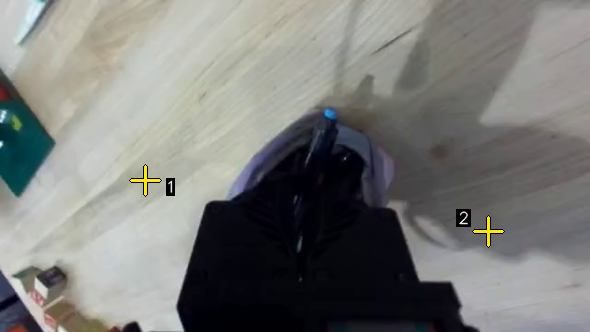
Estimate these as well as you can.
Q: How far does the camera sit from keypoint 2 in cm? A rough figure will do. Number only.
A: 25
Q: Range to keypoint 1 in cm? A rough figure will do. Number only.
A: 38
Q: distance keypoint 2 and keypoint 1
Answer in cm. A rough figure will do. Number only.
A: 34
